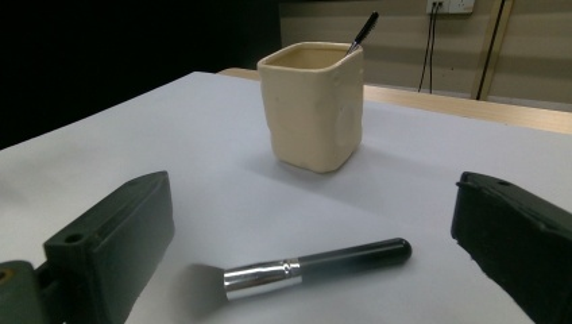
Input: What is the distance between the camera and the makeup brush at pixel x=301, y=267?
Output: About 19.5 cm.
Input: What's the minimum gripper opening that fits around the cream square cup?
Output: About 9.3 cm.
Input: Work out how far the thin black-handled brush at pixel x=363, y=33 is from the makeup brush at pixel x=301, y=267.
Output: About 20.7 cm.
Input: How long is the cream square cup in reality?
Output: About 13.2 cm.
